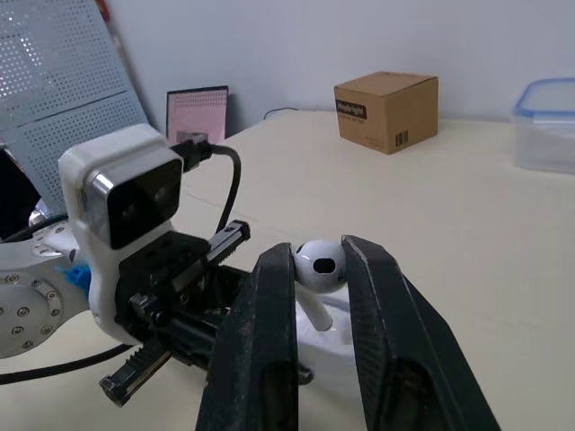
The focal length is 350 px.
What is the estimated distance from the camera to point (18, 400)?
287mm

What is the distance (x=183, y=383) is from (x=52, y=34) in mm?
1347

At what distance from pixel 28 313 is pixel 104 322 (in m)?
0.070

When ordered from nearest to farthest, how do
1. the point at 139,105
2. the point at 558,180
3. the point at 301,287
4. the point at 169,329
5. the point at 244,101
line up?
the point at 301,287, the point at 169,329, the point at 558,180, the point at 244,101, the point at 139,105

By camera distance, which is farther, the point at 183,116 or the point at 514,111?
the point at 183,116

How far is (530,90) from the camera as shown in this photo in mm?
453

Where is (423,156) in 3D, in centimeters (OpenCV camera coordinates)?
(19.8, -8.9, 51.6)

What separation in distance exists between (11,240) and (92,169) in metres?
0.133

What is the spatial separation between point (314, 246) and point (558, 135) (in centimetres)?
41.8

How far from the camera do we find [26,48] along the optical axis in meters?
1.118

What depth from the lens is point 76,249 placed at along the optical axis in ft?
0.643

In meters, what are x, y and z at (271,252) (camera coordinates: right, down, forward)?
(-0.004, 0.009, 0.089)

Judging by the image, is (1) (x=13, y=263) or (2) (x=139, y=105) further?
(2) (x=139, y=105)

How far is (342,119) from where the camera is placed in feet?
2.015

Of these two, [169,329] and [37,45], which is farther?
[37,45]

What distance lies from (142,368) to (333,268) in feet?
0.370

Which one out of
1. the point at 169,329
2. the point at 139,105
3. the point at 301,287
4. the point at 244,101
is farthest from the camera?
the point at 139,105

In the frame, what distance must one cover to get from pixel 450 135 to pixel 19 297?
1.880 ft

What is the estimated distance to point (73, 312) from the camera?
0.728 ft

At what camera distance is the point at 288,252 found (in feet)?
0.290

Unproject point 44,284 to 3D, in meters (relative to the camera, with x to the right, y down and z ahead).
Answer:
(-0.145, 0.040, 0.206)

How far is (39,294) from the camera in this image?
206mm

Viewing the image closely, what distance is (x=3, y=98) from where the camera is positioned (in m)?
1.116
